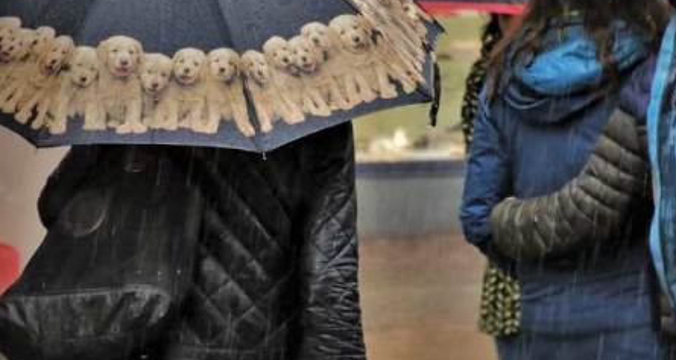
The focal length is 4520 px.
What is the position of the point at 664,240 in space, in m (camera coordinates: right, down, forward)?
(0.82, 0.15, 11.36)

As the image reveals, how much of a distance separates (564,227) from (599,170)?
9.4 inches

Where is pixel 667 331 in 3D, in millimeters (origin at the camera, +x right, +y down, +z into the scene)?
(905, 417, 12404)

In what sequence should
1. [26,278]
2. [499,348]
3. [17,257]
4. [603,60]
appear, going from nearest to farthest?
[26,278]
[603,60]
[499,348]
[17,257]

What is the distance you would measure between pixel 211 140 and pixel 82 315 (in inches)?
19.2

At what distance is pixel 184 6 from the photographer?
1045cm

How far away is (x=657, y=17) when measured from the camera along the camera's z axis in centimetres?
1281

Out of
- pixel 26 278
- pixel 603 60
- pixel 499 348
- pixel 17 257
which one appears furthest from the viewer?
pixel 17 257

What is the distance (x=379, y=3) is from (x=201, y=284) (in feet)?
3.33

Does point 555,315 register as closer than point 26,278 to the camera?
No

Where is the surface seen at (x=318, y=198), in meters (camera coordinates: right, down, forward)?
(-0.05, 0.04, 10.77)

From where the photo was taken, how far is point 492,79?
13.2 metres

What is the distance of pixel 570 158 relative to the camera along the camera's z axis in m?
12.8

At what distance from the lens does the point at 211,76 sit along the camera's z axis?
1033 centimetres

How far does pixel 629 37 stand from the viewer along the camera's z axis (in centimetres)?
1258

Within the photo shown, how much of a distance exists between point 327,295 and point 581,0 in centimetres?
260

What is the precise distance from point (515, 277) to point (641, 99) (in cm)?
116

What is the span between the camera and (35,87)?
10364 mm

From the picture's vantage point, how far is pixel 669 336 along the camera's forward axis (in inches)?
490

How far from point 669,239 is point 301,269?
3.76 feet

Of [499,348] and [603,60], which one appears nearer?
[603,60]

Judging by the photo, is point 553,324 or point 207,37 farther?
point 553,324

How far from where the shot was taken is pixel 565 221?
12544 mm
